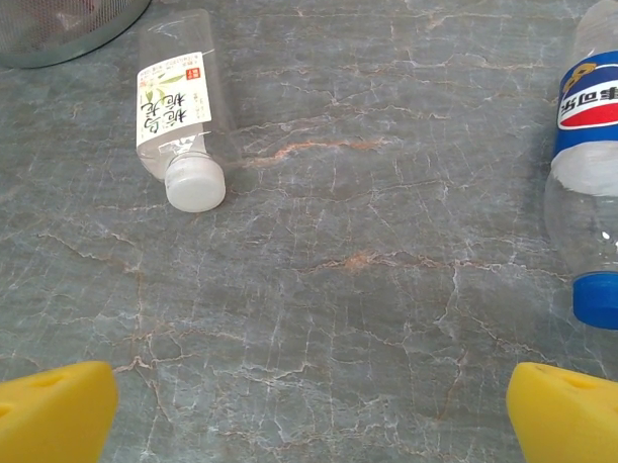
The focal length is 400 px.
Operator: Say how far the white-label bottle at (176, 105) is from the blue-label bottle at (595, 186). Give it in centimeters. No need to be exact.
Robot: roughly 27 centimetres
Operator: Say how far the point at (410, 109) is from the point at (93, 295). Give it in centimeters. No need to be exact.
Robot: roughly 28 centimetres
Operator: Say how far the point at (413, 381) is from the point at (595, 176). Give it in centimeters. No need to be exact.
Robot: roughly 15 centimetres
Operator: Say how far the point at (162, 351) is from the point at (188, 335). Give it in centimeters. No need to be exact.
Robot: roughly 2 centimetres
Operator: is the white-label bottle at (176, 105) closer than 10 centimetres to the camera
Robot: no
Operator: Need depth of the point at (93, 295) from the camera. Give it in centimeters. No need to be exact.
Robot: roughly 27 centimetres
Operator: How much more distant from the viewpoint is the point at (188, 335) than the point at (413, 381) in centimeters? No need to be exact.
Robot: roughly 3 centimetres
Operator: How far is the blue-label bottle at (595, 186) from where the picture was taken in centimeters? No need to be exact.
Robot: roughly 21 centimetres
